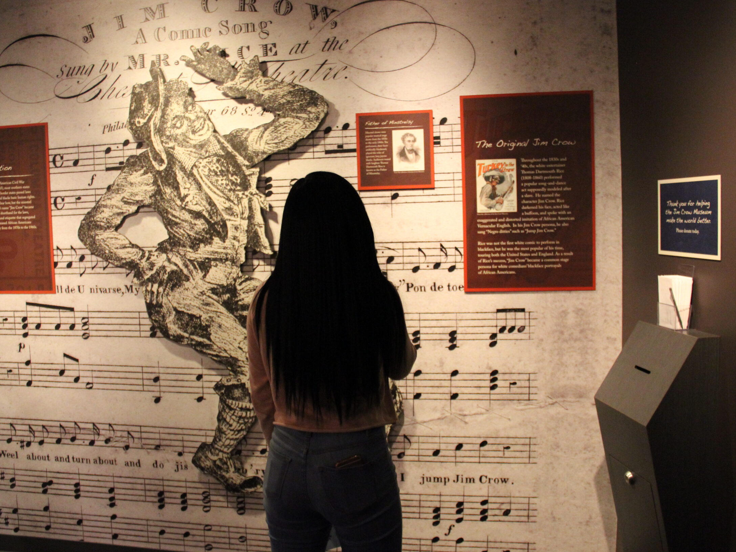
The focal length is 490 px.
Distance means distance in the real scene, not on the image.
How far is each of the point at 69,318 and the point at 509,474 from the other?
232 cm

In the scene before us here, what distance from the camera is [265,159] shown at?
2.28 metres

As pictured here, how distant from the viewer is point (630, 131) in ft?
6.82

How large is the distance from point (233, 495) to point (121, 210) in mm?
1516

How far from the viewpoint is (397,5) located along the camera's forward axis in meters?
2.20

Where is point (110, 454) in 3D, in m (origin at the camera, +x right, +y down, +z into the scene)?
(-1.33, 0.92, 2.46)

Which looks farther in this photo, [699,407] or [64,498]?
[64,498]

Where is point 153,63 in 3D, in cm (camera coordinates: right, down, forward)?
(-104, -103, 233)

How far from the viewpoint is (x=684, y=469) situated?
1522 mm

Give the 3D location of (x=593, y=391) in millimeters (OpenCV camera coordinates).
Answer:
(1019, 523, 2227)

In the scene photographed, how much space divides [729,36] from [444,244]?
1189 millimetres

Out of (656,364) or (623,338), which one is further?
(623,338)

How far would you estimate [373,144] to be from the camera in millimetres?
2222

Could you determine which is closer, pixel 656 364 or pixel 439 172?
pixel 656 364

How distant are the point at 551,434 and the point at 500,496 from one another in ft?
1.23

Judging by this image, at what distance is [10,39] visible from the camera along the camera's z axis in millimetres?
2443

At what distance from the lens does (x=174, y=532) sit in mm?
2432

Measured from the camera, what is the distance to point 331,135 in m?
2.25

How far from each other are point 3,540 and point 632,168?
365 centimetres

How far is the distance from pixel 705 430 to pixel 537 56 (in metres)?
1.61

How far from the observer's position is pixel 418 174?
2216mm
